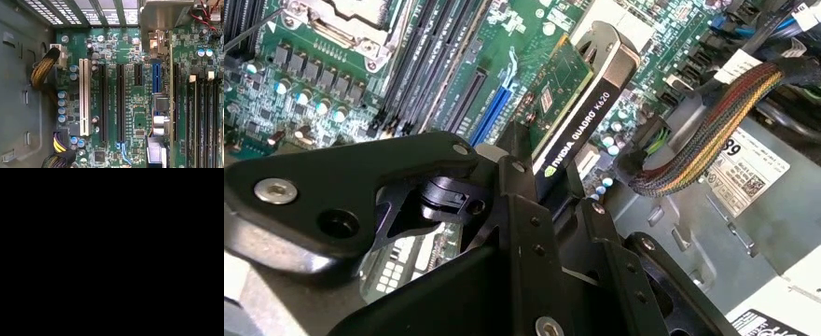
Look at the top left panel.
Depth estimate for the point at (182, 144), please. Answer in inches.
10.5 inches
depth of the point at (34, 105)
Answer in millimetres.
246 millimetres
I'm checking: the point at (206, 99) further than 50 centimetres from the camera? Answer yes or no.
no
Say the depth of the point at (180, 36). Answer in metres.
0.274 metres
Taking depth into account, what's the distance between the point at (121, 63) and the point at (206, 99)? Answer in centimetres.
10.6 centimetres
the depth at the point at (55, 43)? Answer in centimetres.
29.2 centimetres
